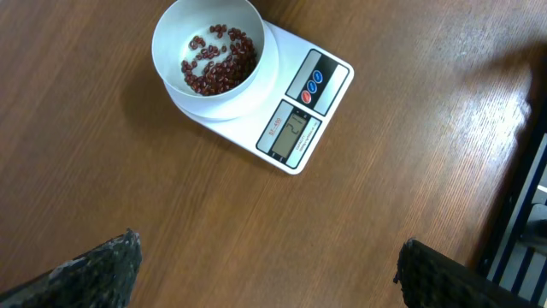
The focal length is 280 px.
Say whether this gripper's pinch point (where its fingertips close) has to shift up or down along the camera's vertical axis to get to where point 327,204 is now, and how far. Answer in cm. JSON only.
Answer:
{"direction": "down", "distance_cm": 2.6}

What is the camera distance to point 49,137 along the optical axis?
0.38 m

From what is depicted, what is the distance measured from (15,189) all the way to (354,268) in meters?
0.46

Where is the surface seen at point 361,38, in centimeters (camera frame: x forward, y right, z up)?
(36.2, 11.5, 15.2)

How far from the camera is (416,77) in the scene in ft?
1.15

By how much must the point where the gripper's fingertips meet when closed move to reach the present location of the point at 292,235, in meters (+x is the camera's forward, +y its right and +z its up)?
(0.240, 0.024, -0.064)

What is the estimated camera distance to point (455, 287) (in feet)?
0.23

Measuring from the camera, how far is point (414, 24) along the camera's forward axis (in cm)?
35.9

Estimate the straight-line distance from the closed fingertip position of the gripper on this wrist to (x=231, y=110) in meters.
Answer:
0.24

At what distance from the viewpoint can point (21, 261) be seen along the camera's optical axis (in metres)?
0.36

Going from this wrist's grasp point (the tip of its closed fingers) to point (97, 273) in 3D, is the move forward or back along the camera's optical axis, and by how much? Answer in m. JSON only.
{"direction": "back", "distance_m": 0.022}

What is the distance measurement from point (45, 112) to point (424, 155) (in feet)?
1.67

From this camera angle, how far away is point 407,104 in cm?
34.5

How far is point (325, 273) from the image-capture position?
32.6 cm

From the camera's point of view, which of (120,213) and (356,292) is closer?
(356,292)

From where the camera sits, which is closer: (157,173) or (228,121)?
(228,121)

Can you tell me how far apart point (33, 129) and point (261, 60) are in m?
0.34

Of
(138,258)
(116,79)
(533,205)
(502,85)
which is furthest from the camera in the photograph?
(116,79)

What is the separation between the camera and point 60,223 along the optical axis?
360 millimetres

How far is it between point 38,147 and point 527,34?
660mm

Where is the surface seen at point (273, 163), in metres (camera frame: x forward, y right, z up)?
(0.330, -0.001, -0.011)

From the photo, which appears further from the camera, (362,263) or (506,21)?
(506,21)

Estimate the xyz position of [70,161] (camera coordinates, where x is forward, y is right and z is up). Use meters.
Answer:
(0.371, -0.275, -0.009)

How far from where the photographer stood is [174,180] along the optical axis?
35.6 cm

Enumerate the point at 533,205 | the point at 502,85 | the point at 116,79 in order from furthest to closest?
the point at 116,79 → the point at 502,85 → the point at 533,205
